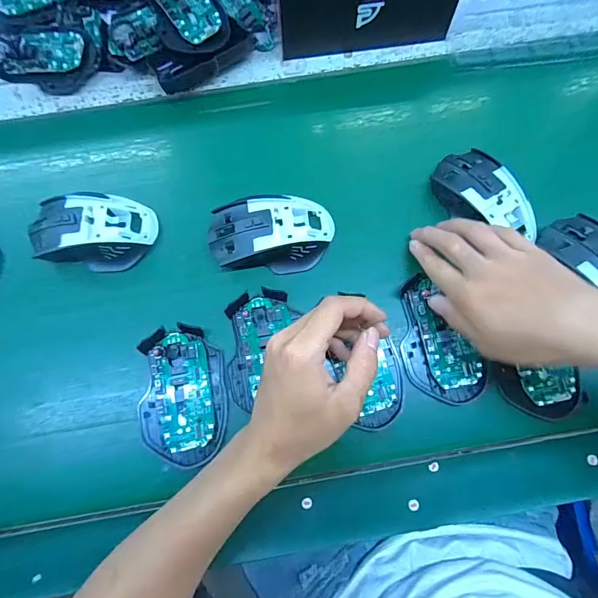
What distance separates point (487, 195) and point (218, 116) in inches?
11.32

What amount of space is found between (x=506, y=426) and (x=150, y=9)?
550 mm

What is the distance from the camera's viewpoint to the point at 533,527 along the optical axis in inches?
17.32

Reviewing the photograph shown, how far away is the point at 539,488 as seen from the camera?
0.338 meters

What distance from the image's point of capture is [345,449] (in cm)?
33.1

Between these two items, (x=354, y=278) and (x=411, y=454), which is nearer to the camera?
(x=411, y=454)

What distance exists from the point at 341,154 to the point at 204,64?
0.562 ft

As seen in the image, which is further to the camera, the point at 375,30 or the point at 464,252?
the point at 375,30

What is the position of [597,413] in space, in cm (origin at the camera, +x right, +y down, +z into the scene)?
(25.3, 9.7, 33.4)

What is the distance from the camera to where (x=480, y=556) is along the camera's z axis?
0.397 m

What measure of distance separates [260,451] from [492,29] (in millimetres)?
507

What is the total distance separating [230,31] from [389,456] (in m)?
0.455

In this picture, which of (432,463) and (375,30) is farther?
(375,30)

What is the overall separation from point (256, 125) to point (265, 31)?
0.104 metres

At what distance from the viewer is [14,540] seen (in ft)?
1.121

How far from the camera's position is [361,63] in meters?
0.436

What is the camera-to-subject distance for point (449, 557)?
1.317 feet

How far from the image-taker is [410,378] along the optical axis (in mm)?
345

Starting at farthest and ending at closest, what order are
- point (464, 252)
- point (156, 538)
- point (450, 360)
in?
point (450, 360)
point (464, 252)
point (156, 538)

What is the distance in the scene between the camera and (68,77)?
42.7cm

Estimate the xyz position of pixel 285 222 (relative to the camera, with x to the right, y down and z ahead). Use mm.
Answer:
(-12, -69, 355)

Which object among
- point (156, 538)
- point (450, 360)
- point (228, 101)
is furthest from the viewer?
point (228, 101)

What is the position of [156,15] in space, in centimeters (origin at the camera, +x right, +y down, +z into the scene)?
(-15.3, -30.5, 42.3)
